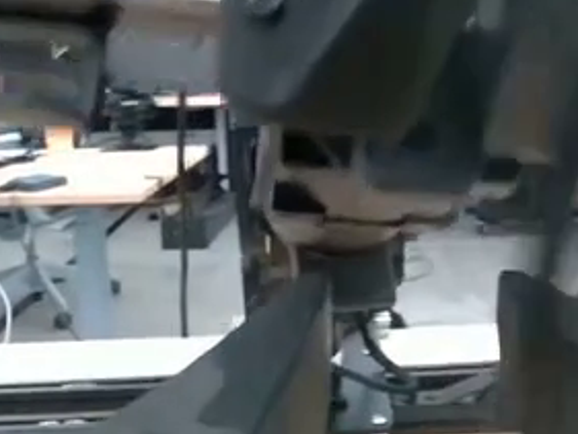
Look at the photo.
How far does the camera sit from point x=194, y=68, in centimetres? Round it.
Estimated at 13 cm.
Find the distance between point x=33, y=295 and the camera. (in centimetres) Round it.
Maybe 267 cm.
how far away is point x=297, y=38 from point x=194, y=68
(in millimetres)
roughly 39 mm
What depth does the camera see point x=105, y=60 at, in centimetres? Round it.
13 cm or so.
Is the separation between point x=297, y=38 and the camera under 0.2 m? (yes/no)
Yes
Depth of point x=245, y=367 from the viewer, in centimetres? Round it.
Roughly 7 cm.
